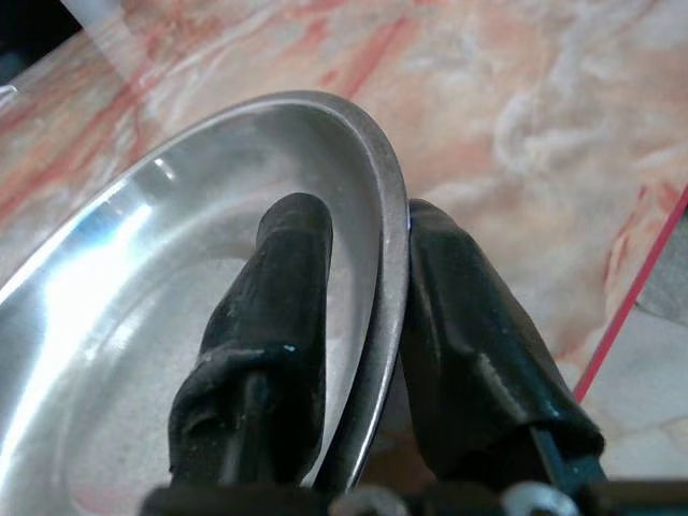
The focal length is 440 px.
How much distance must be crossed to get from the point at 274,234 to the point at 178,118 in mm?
297

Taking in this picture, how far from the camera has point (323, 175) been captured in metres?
0.149

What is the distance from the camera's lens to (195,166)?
187 millimetres

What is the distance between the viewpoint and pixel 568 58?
0.183m

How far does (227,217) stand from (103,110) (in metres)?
0.314

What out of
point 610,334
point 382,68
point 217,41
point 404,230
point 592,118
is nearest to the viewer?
point 404,230

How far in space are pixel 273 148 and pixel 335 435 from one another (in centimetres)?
12.5

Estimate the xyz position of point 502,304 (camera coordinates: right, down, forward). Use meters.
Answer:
(0.023, 0.007, 0.063)

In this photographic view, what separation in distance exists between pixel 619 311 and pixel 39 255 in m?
0.218

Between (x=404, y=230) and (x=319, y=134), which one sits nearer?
(x=404, y=230)

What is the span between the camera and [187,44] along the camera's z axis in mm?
433

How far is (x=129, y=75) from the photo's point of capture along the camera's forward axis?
446mm

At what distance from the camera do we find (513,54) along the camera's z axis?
0.658 feet

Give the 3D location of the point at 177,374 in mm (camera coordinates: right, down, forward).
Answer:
(-58, 43, 153)

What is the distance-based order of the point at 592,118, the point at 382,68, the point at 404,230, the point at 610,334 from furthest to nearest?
the point at 382,68 → the point at 592,118 → the point at 610,334 → the point at 404,230

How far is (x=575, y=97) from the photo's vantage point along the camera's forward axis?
167mm

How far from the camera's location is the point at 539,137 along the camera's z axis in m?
0.160

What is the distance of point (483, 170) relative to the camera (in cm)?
16.1

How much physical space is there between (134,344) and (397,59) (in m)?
0.196

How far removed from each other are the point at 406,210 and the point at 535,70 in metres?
0.141

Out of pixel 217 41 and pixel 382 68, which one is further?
pixel 217 41

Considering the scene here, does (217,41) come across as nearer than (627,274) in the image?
No

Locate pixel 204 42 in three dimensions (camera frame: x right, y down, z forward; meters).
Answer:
(-0.133, -0.202, 0.417)
